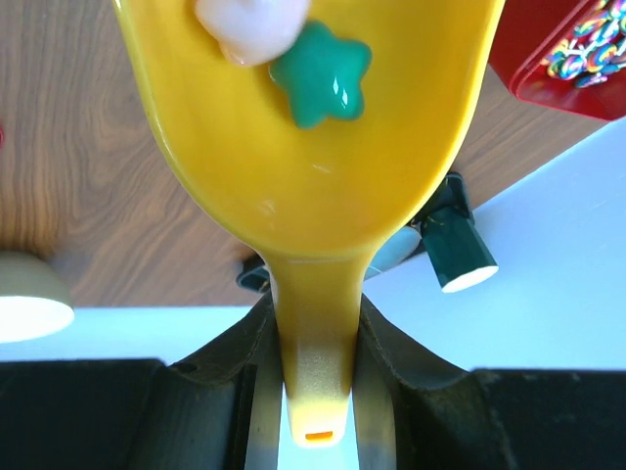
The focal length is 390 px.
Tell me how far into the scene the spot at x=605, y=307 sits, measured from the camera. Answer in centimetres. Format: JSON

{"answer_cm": 49.2}

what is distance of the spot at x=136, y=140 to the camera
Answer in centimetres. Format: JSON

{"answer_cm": 30.7}

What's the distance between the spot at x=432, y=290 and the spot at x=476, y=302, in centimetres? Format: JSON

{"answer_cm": 8.1}

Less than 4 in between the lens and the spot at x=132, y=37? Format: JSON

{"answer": true}

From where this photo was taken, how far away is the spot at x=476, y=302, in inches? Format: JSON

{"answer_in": 24.3}

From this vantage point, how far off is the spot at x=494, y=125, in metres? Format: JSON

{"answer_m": 0.433}

